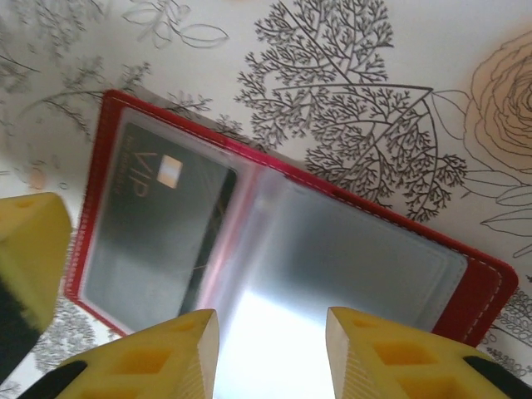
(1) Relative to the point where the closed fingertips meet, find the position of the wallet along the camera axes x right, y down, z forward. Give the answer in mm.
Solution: (-28, -27, 30)
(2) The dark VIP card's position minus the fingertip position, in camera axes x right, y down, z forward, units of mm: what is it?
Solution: (-42, -34, 33)
